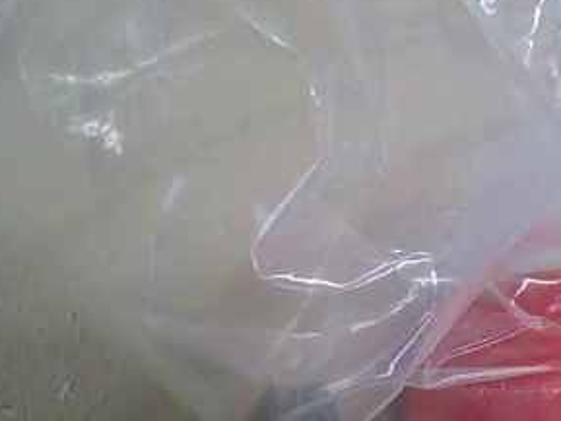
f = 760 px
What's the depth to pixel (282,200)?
about 172 millimetres

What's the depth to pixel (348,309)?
about 178 millimetres

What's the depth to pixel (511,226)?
about 219 millimetres

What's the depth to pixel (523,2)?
about 226 millimetres

